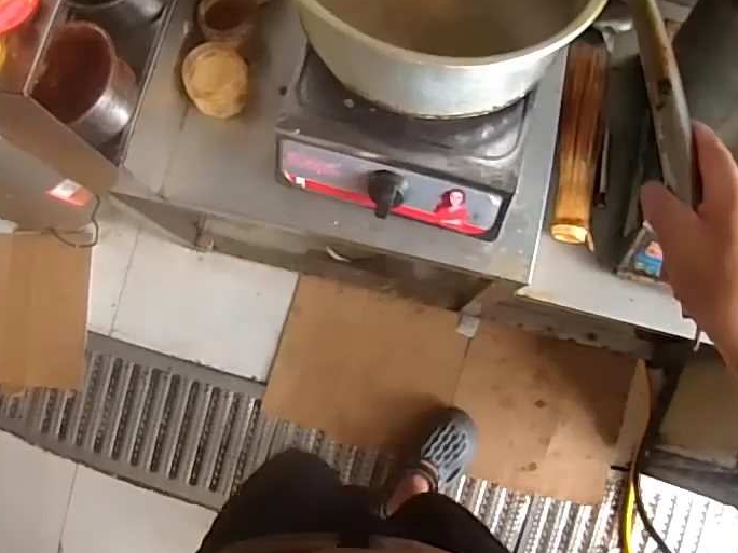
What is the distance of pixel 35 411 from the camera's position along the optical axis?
4.550ft

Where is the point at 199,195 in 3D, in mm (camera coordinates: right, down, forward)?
(-224, -108, 863)

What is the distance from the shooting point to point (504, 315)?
1.285m

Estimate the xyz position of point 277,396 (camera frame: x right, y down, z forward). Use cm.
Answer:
(-18.9, 25.3, 137.9)

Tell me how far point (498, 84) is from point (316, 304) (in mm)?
855

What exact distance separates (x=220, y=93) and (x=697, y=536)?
1306 mm

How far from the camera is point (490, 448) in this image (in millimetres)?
1338

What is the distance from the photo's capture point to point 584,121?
0.907 meters

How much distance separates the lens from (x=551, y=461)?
1.320 metres

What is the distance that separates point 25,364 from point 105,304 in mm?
250

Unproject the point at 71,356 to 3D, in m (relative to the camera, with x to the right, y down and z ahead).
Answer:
(-0.667, 0.186, 1.397)

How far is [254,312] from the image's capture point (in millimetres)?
1400

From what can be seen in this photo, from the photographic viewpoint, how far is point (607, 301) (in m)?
0.903

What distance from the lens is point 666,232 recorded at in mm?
373

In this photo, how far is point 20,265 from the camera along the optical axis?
1.401 m
